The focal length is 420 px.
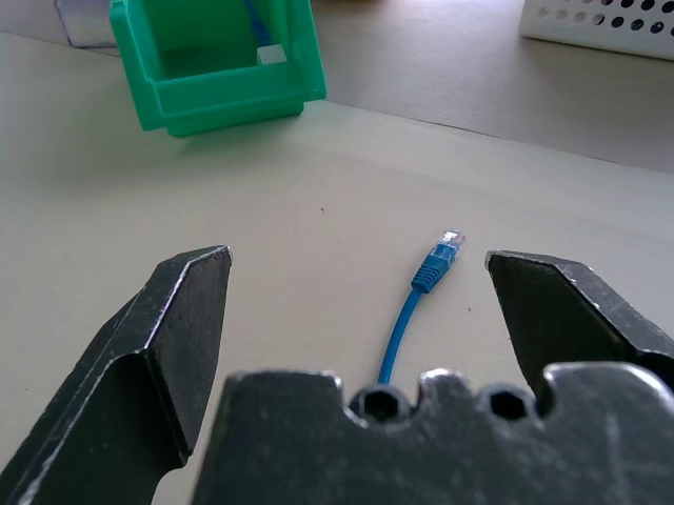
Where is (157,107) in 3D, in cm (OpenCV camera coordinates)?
(-10.7, -8.9, 25.3)

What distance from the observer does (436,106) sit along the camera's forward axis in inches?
12.01

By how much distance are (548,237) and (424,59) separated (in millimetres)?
201

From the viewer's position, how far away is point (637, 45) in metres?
0.316

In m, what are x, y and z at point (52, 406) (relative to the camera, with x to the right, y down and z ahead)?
(-0.037, 0.020, 0.054)

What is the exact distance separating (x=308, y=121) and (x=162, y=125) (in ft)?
0.318

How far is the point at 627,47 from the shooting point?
12.54 inches

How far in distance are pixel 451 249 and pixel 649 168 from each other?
157 mm

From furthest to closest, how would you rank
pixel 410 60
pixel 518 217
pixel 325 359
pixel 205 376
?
pixel 410 60 > pixel 518 217 > pixel 325 359 > pixel 205 376

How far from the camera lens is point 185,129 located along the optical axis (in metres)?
0.280

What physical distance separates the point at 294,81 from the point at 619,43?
0.845 ft

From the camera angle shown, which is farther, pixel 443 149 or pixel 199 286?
pixel 443 149

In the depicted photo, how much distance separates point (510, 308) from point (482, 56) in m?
0.324

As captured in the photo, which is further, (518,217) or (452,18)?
(452,18)

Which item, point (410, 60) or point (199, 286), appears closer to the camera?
point (199, 286)

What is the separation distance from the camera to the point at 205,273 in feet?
0.274

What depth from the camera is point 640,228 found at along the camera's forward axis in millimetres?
224

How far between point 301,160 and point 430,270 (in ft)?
0.385

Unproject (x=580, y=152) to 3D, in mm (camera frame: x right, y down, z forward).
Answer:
(165, -66, 272)

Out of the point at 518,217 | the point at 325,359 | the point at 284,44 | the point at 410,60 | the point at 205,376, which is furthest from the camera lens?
the point at 410,60

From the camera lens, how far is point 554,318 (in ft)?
0.246

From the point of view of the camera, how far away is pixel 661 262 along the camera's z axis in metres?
0.207

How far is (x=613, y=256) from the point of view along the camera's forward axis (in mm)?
211
